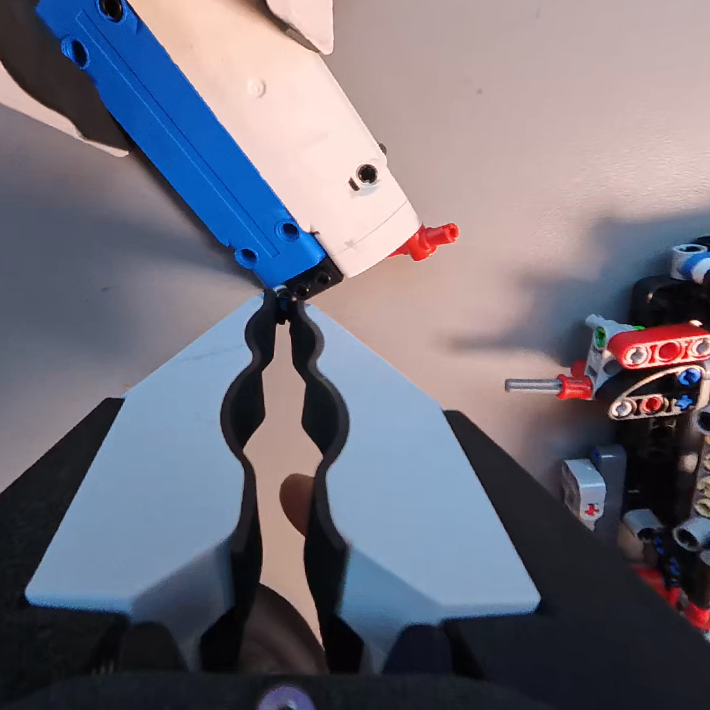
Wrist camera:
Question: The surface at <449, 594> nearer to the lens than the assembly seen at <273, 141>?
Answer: yes

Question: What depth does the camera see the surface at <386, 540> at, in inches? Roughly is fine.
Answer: Depth: 3 in.

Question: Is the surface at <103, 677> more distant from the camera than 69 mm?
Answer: no

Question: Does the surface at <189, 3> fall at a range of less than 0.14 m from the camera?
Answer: yes

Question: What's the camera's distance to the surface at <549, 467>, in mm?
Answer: I'd estimate 200 mm.

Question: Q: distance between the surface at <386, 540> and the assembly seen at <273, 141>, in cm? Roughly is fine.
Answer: Around 10 cm.

